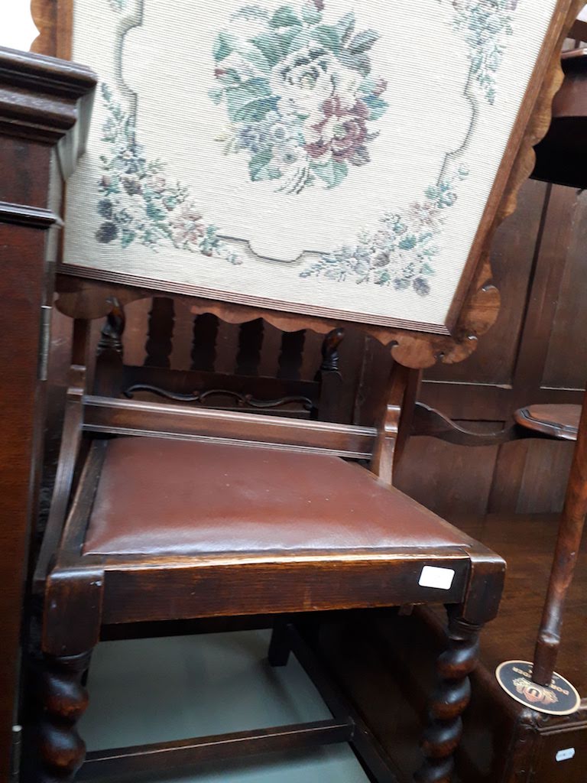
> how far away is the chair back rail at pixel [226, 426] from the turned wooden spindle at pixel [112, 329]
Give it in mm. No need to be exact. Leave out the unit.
198
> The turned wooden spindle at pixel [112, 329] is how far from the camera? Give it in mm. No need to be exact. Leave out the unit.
1105
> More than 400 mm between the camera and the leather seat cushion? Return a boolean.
true
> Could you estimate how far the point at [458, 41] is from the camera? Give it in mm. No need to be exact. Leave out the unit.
923
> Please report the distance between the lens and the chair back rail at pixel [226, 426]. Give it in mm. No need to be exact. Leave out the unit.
1067
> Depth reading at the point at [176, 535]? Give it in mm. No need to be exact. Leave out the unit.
789
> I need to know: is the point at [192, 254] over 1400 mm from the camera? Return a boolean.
false
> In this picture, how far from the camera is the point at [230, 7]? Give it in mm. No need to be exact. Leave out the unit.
864
